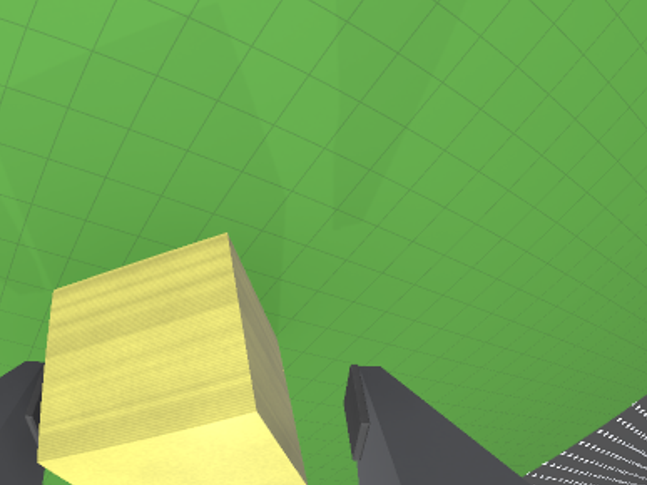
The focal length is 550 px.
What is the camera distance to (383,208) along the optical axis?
0.112 metres

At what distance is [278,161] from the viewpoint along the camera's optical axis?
0.097 m

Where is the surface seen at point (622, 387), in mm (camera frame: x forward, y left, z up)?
(226, -142, -64)

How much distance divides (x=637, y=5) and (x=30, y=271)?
132 mm

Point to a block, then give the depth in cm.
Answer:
(168, 388), 8.4 cm

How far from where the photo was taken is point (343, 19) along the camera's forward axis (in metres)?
0.081

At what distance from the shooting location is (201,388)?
83 millimetres

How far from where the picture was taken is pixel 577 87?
10.0 cm

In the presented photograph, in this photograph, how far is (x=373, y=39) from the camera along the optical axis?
0.085m

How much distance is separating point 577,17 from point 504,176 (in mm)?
37

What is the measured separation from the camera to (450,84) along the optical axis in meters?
0.094

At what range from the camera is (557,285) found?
0.148 m

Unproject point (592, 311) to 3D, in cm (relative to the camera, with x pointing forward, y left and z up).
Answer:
(16.5, -8.9, -2.1)

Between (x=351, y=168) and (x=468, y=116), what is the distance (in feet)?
0.080

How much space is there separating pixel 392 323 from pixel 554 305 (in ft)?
0.177
